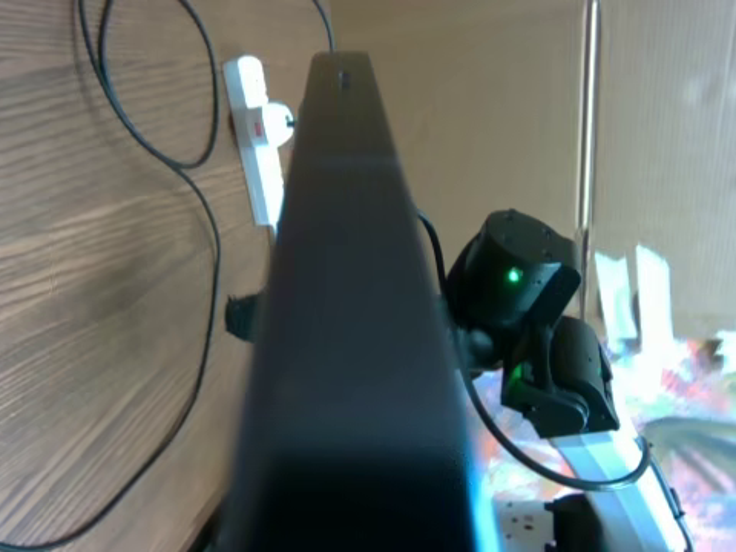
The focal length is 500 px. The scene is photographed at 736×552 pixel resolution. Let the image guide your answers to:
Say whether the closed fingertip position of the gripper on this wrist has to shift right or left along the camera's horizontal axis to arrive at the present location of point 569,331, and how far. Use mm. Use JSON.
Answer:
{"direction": "right", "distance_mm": 154}

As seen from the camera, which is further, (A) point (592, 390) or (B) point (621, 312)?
(B) point (621, 312)

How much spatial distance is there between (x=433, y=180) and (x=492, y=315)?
0.67 meters

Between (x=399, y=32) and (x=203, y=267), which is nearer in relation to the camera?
(x=203, y=267)

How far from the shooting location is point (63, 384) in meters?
0.38

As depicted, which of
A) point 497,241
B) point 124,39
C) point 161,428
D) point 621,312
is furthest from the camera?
point 621,312

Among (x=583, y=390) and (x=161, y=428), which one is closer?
(x=583, y=390)

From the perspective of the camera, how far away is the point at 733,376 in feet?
3.16

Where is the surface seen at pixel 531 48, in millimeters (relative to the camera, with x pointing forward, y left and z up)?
(853, -275, 386)

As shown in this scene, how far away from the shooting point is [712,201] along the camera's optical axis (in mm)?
867

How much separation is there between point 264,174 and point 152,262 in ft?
0.70

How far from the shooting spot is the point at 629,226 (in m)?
0.92

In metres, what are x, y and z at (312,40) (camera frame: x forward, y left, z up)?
(0.830, 0.094, 0.394)

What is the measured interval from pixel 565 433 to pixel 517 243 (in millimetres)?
156

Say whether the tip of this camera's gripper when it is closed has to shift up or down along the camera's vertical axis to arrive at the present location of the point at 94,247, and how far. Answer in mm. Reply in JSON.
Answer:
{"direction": "up", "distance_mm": 58}

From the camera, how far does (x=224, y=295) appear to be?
58.8 cm

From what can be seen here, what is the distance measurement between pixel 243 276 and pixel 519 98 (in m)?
0.59

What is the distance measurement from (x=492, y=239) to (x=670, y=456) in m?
1.00

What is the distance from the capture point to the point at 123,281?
1.437ft

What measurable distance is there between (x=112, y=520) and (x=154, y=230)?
26.4cm

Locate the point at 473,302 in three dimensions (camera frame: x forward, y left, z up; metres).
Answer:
(0.348, -0.072, -0.018)

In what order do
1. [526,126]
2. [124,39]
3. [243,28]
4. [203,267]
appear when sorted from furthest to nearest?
[526,126] > [243,28] > [203,267] > [124,39]

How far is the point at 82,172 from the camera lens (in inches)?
15.56

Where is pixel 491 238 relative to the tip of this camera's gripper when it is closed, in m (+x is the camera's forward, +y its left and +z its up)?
(0.228, -0.084, 0.058)

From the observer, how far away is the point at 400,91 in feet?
3.07

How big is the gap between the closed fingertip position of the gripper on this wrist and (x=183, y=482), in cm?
49.4

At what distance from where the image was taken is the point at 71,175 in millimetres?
386
